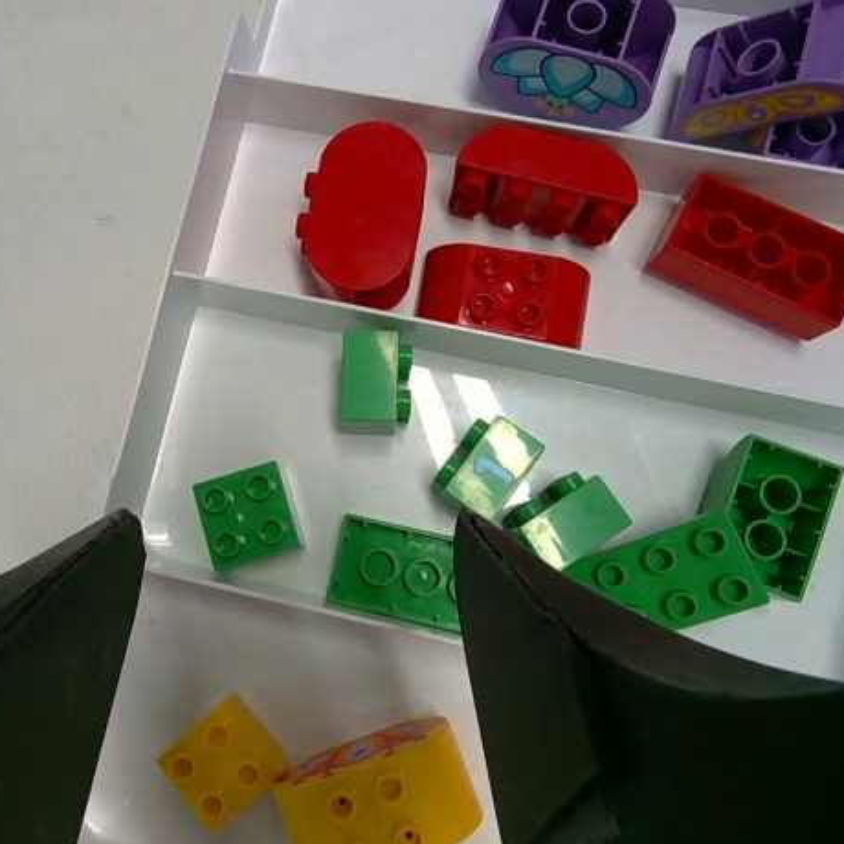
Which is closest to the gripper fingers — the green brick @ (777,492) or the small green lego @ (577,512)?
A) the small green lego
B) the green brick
A) the small green lego
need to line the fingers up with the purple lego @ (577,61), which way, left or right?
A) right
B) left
A) right
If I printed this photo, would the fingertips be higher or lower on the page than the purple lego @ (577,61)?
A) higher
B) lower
B) lower
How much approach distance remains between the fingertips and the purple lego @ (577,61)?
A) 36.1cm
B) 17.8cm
B) 17.8cm
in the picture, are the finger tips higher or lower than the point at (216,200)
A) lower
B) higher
A) lower
